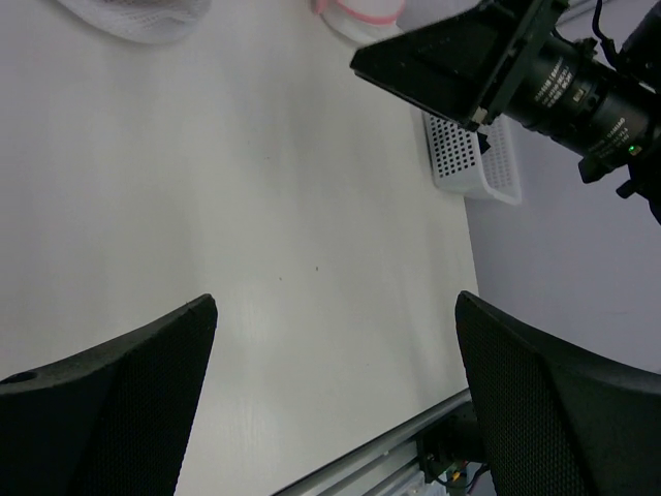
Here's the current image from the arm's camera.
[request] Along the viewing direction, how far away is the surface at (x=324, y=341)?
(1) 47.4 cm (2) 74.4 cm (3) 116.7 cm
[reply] 1
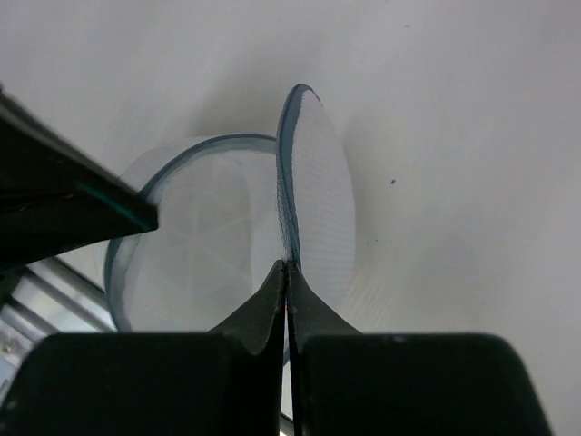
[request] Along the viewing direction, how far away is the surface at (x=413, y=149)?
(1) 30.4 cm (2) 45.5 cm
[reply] 1
